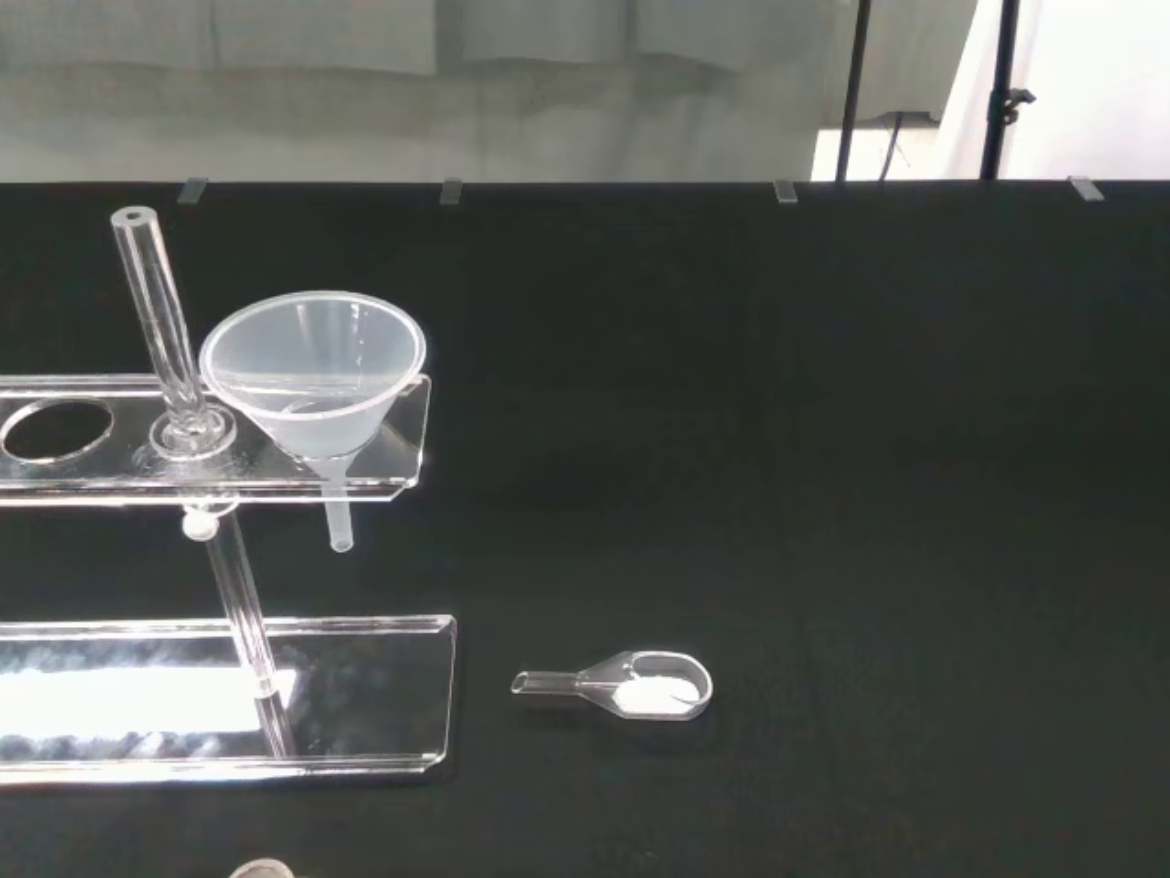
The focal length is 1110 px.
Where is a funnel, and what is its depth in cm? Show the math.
Location: (313, 375)
Edge pixels: (275, 443), (420, 330)
Span in pixels = sqrt((420 - 275)^2 + (443 - 330)^2) = 184 px
Actual span: about 7.5 cm
Distance from the camera = focal length * actual span / span in pixels = 1110 * 7.5 / 184 = 45.2 cm
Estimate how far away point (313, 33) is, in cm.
124.6
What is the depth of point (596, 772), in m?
0.56
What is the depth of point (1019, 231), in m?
0.99
